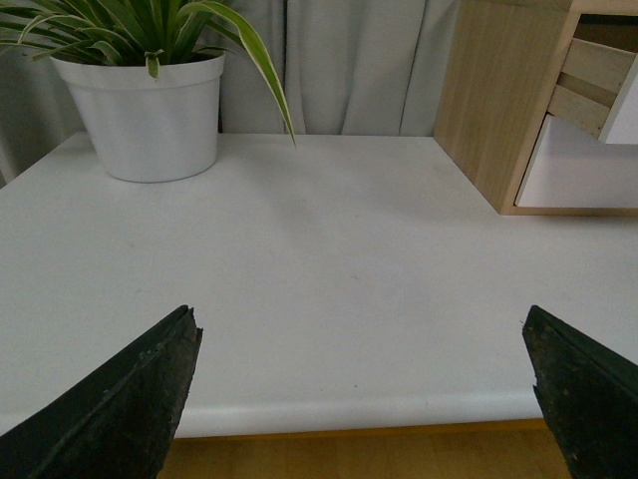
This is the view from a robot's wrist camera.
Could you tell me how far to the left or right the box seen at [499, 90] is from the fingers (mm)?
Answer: My estimate is 192 mm to the right.
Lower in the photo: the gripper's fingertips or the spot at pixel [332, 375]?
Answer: The spot at pixel [332, 375] is lower in the photo.
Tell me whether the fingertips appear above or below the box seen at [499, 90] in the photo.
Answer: In the photo, the fingertips are below the box seen at [499, 90].
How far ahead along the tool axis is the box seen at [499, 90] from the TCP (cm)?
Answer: 38.7 cm along the approach axis.
